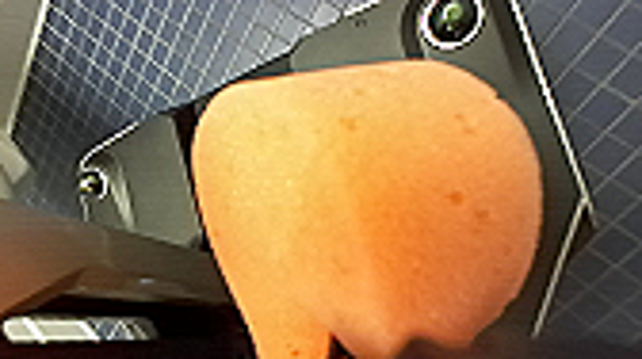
the point at [567, 246] distance to camera	11.4in
distance the point at [101, 116] to the point at [246, 24]	18.6in
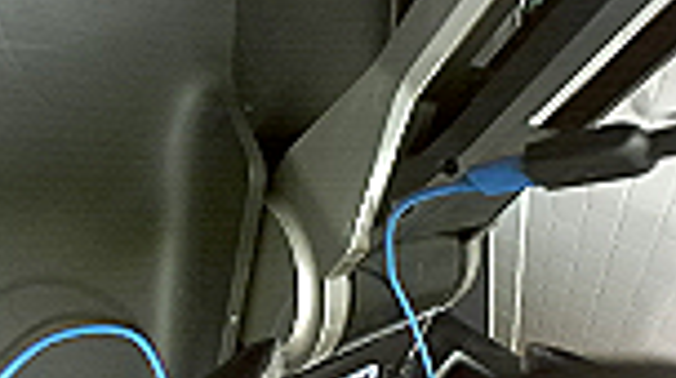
the point at [611, 269] distance to camera	44.4in
distance the point at [229, 131] to the point at [86, 144]	2.8in
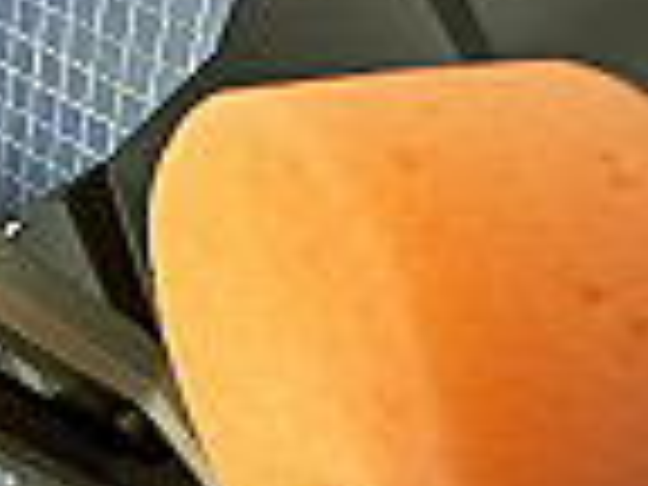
the point at [84, 91] distance to camera	31.4in
distance the point at [57, 226] to the point at [151, 158]	3.6in
